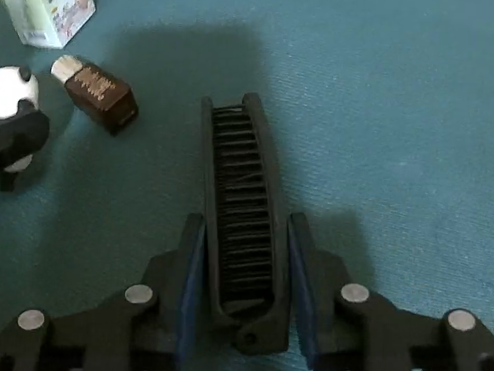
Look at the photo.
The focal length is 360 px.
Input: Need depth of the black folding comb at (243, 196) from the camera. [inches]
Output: 4.7
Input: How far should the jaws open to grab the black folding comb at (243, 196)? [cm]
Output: 2.5
